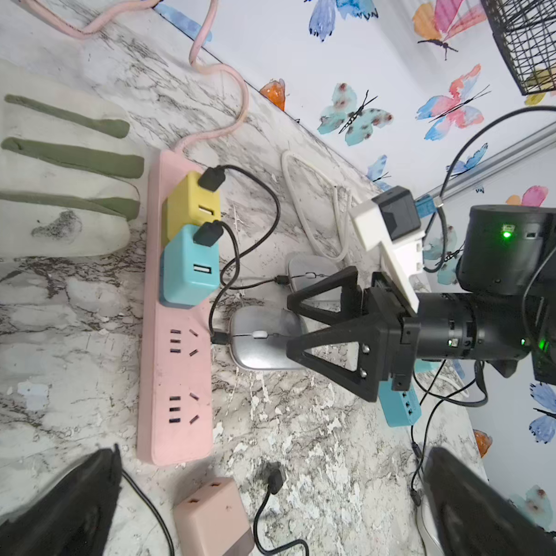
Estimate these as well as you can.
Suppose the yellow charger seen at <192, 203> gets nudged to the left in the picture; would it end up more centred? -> No.
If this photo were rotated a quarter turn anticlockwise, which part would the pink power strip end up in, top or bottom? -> Bottom.
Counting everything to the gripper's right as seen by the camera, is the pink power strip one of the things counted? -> No.
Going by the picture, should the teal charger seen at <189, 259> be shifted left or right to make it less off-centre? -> Right.
